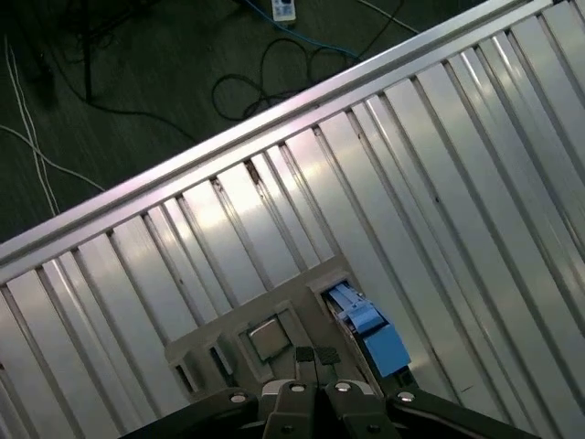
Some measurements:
Operator: I'd like the distance from the camera to point (60, 380). [millimetres]
Robot: Its depth is about 365 mm.
Operator: I'd like the distance from the camera to point (99, 192). [millimetres]
Robot: Its depth is about 1197 mm.
Operator: I'd like the distance from the camera to point (508, 177). [millimetres]
Robot: Its depth is about 392 mm.
Operator: I'd like the distance from the camera to point (108, 357). [millimetres]
Robot: Its depth is about 369 mm.
